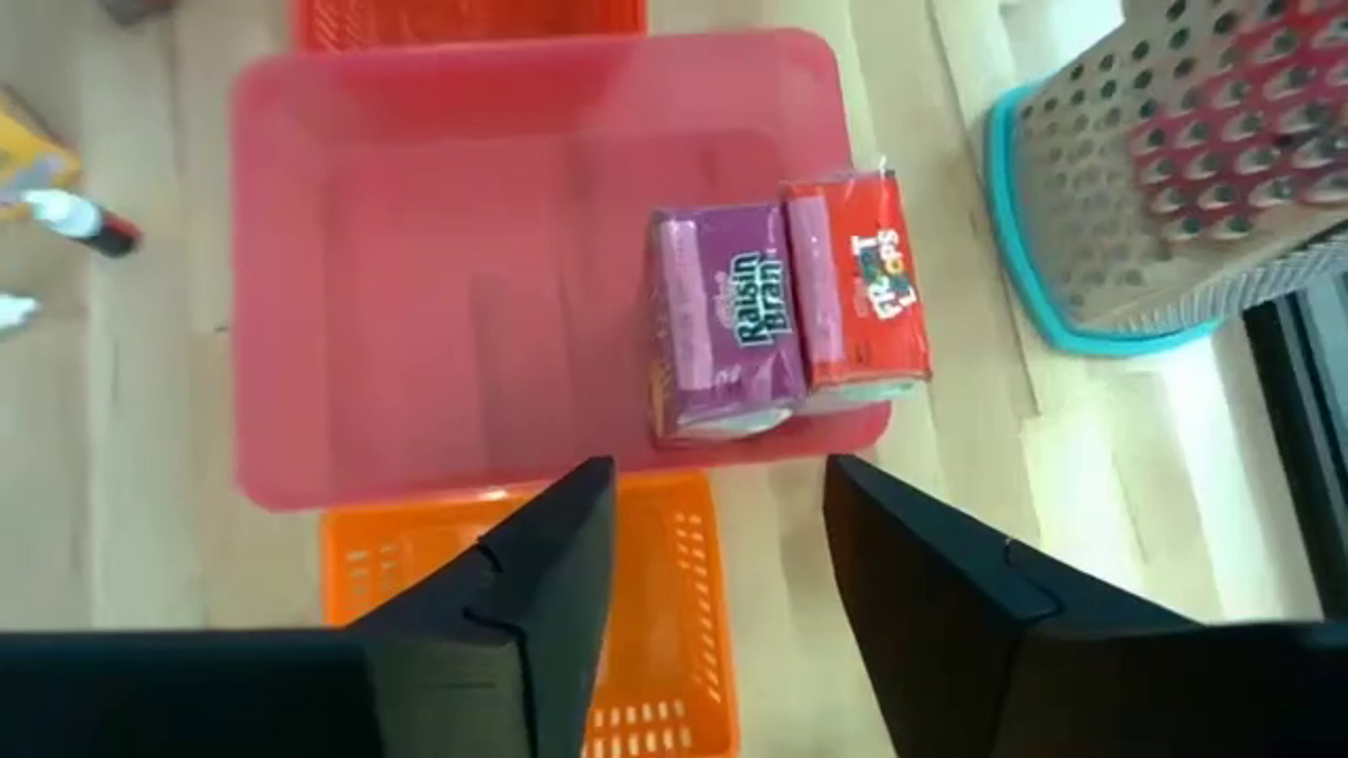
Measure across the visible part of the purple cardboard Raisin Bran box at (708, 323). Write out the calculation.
Real size ≈ 4.3 cm
Edge pixels: (656, 326), (793, 319)
Apparent size = √((793 − 656)² + (326 − 319)²) = 137 px
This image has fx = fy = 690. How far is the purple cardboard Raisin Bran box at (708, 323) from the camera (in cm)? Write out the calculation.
Distance = focal length × real size ÷ apparent size = 690 × 4.3 ÷ 137 = 21.7 cm
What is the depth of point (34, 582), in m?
0.300
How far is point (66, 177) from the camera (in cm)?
32.9
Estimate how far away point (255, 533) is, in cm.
31.1
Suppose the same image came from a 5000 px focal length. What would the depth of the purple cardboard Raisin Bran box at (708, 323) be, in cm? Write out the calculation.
Distance = focal length × real size ÷ apparent size = 5000 × 4.3 ÷ 137 = 156.9 cm
